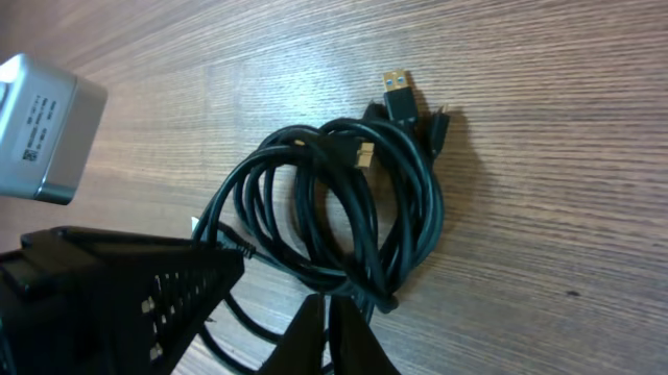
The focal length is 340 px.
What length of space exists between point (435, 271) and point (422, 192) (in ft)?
0.168

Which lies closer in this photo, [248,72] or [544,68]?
[544,68]

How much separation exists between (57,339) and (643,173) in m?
0.207

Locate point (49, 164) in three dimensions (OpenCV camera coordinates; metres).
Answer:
(-0.091, -0.007, 0.108)

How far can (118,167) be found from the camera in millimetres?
357

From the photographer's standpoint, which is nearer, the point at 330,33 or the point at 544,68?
the point at 544,68

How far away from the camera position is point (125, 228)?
35.3 centimetres

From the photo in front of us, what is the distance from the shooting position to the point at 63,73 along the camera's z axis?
4.23 inches

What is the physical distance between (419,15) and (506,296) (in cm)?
14.9

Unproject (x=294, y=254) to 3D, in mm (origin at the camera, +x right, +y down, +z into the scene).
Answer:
(-22, 41, 204)

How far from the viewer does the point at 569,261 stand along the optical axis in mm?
146

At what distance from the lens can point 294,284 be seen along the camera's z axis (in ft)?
0.754

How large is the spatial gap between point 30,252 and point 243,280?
14.8 centimetres

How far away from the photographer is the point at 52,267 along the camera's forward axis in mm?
110

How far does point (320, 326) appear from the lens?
0.251 ft

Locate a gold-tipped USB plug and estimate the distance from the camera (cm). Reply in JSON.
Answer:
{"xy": [397, 92], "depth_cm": 17.5}

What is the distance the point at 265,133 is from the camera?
0.240 m

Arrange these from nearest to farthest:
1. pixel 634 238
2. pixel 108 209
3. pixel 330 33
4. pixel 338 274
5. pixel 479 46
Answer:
pixel 634 238
pixel 479 46
pixel 338 274
pixel 330 33
pixel 108 209
